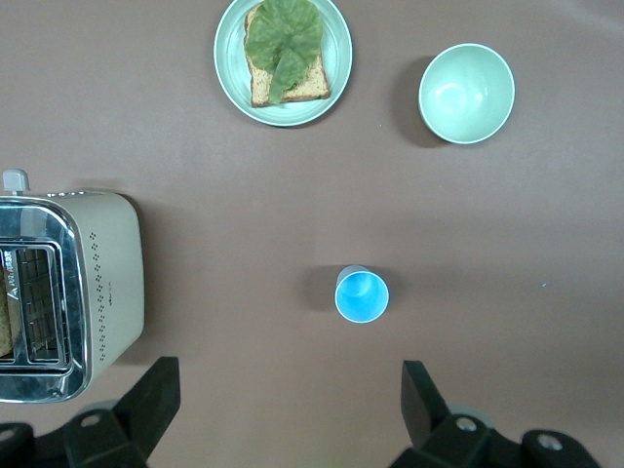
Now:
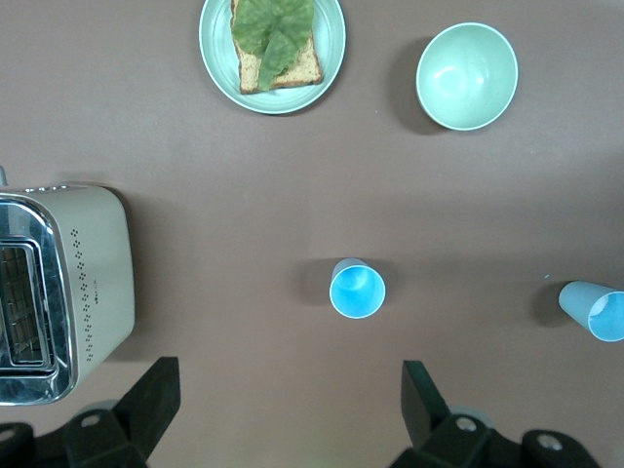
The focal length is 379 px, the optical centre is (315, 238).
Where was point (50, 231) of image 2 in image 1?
[71, 234]
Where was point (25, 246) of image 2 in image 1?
[47, 247]
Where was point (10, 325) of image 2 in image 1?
[28, 324]
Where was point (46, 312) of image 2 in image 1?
[64, 311]
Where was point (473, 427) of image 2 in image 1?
on the gripper
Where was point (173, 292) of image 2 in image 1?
[181, 297]
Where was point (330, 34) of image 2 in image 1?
[337, 52]
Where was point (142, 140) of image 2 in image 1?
[156, 150]
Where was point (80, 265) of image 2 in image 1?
[97, 267]
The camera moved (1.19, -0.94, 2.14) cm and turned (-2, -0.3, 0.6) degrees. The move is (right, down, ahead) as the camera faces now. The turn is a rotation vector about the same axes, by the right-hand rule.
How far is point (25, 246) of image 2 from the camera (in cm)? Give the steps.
Same point in image 1: (47, 247)
Lens distortion: small
With the camera's turn undone = (47, 247) rotated by (2, 0.3, -0.6) degrees = (50, 237)
Shift in x = 50 - 25 = 25 px
Pixels from centre = 50 - 315 = -265 px
Depth = (focal length * move right - pixels from centre * move ahead) / shift = (379 * 1.19 - (-265) * 2.14) / 25 = (451.01 - (-567.1)) / 25 = 1018.11 / 25 = 40.7 cm
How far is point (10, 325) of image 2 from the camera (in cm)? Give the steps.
Same point in image 1: (28, 324)
Lens distortion: small
With the camera's turn undone = (28, 324) rotated by (2, 0.3, -0.6) degrees = (34, 313)
Shift in x = 34 - 10 = 24 px
Pixels from centre = 34 - 315 = -281 px
Depth = (focal length * move right - pixels from centre * move ahead) / shift = (379 * 1.19 - (-281) * 2.14) / 24 = (451.01 - (-601.34)) / 24 = 1052.35 / 24 = 43.8 cm
